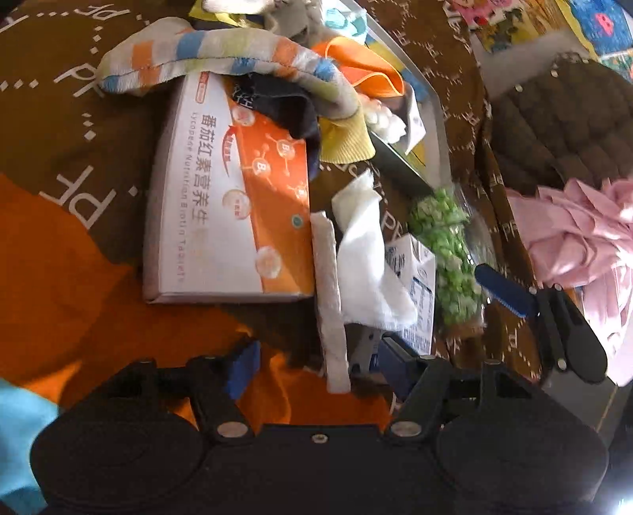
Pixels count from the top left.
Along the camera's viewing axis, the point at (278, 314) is 16.9 centimetres out.
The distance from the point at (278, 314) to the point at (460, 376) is 11.0 centimetres.
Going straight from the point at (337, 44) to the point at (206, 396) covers 26.1 centimetres.
